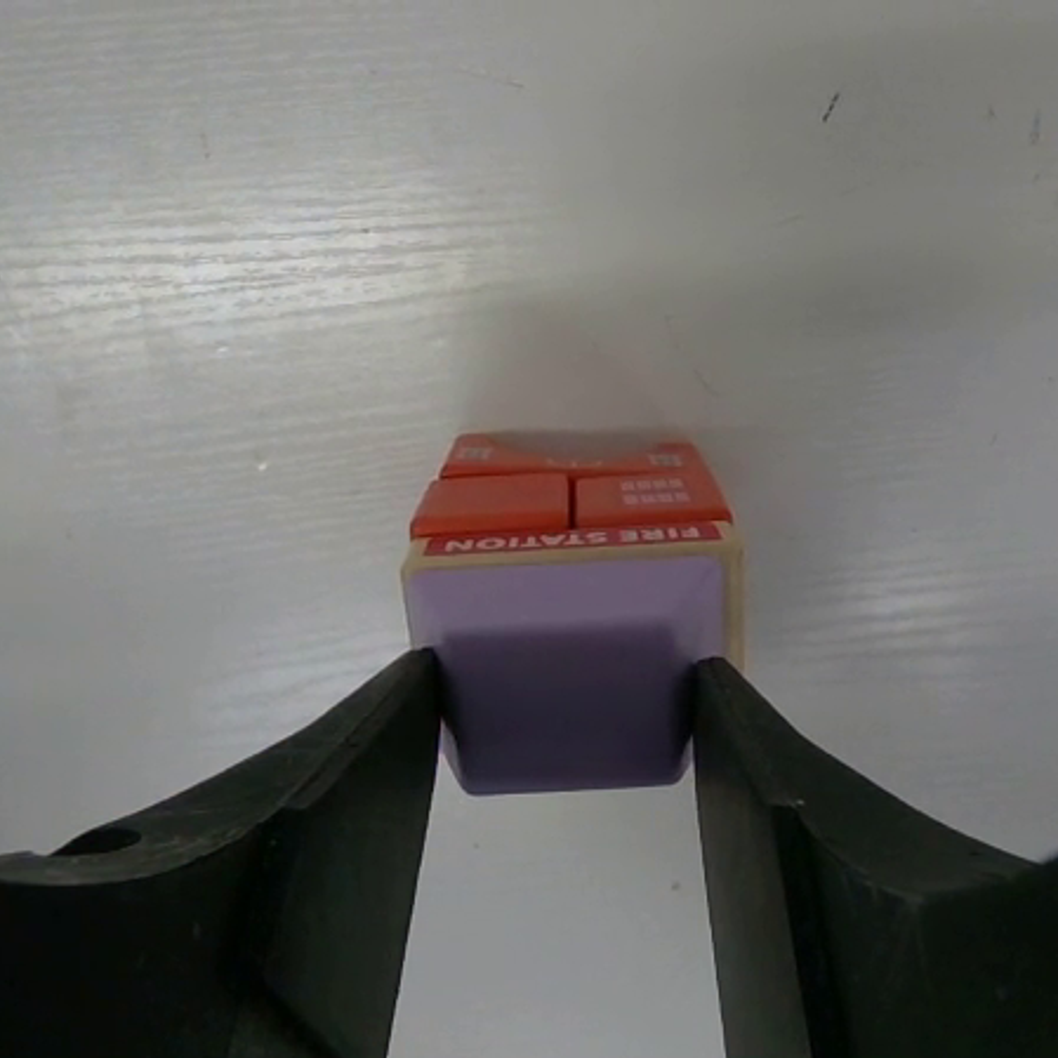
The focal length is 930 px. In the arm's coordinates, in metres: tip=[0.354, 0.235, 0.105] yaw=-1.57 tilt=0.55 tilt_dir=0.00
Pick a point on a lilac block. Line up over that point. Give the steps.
Lilac block: at (566, 660)
Going straight down, the gripper lands at: (564, 677)
Offset right in the picture ≈ 0.000 m
Offset up in the picture ≈ 0.006 m
Picture right, in the arm's axes = (cos(yaw), sin(yaw)) = (cos(-1.57), sin(-1.57)) = (0.001, -1.000)
Picture up, in the arm's axes = (-sin(yaw), cos(yaw)) = (1.000, 0.001)
Move = offset right · picture right + offset up · picture up = 0.000 · (0.001, -1.000) + 0.006 · (1.000, 0.001) = (0.006, 0.000) m
Target = tip + move = (0.354, 0.235) + (0.006, 0.000) = (0.360, 0.235) m
Length of the move = √(0.006² + 0.000²) = 0.006 m
Already lined up (within 0.02 m)? 0.006 < 0.02, so yes
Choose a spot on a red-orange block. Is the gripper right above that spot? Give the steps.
Red-orange block: at (493, 505)
Going straight down, the gripper lands at: (564, 677)
Offset right in the picture ≈ -0.015 m
Offset up in the picture ≈ 0.020 m
Picture right, in the arm's axes = (cos(yaw), sin(yaw)) = (cos(-1.57), sin(-1.57)) = (0.001, -1.000)
Picture up, in the arm's axes = (-sin(yaw), cos(yaw)) = (1.000, 0.001)
Move = offset right · picture right + offset up · picture up = -0.015 · (0.001, -1.000) + 0.020 · (1.000, 0.001) = (0.020, 0.015) m
Target = tip + move = (0.354, 0.235) + (0.020, 0.015) = (0.374, 0.250) m
Length of the move = √(0.020² + 0.015²) = 0.025 m
Lined up (within 0.02 m)? 0.025 ≥ 0.02, so no
